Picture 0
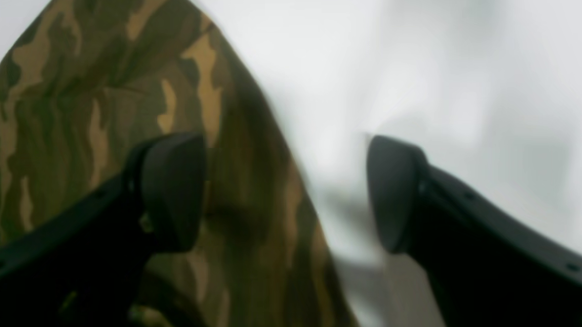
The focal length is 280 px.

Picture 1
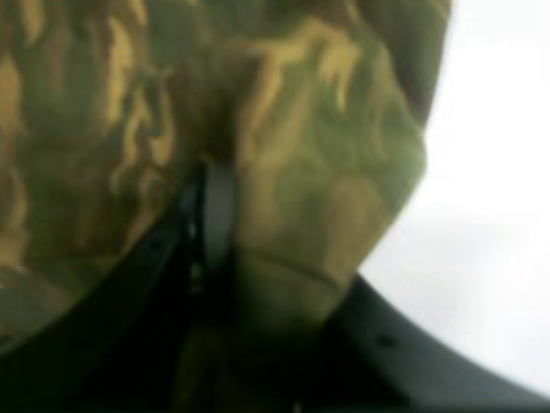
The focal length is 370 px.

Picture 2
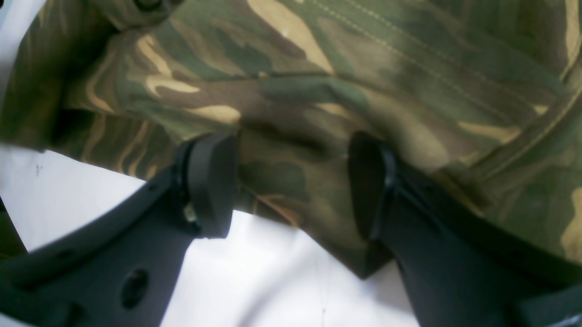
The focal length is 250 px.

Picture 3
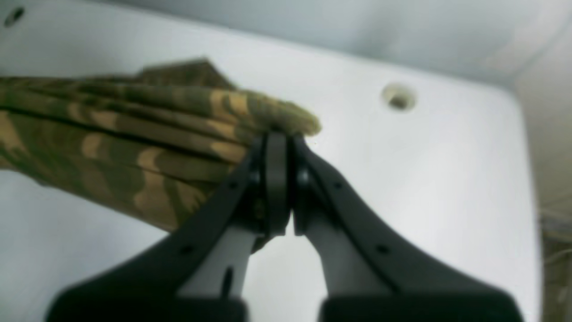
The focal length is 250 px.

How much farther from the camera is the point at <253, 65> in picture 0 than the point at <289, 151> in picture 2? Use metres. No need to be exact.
0.04 metres
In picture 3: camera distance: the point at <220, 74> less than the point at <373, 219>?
no
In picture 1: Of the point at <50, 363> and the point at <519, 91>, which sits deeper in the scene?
the point at <519, 91>
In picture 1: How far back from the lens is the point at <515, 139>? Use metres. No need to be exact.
0.16 metres
